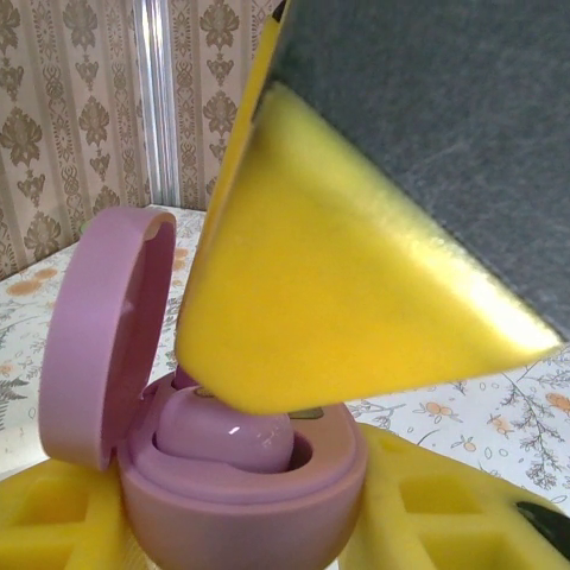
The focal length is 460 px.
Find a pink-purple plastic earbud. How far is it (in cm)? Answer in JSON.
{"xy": [221, 434], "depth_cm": 6.3}
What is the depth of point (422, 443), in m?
0.340
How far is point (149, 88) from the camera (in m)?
0.790
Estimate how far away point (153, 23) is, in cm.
74.7
